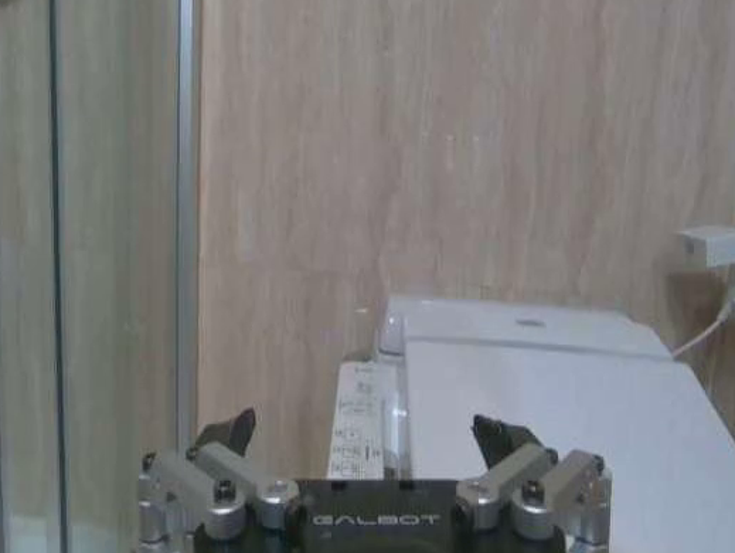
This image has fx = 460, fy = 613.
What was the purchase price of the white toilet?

The photo cannot show that.

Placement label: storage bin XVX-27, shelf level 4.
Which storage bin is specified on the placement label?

Storage bin XVX-27.

Tell me if the button panel seen at <364, 419> is beyond 0.9 metres from the camera.

no

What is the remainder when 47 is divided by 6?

The remainder when 47 is divided by 6 is 5.

Please tell me the depth of the surface at <322, 122> as seen from the camera. [metres] Digits only.

0.886

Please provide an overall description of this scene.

The scene shows a bathroom containing a white toilet with a closed lid and a control panel along its side. Behind it is a beige wall with a streaked, stone-like pattern, and a glass partition with a metal frame stands on the left. The open jaws of a robotic gripper are visible at the bottom of the view.

Quick one: depth of the surface at <517, 343>? [metres] Digits only.

0.630

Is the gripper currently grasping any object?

No, the gripper is open and does not appear to be holding anything.

Is the surface at <211, 87> out past 1.4 metres from the camera?

no

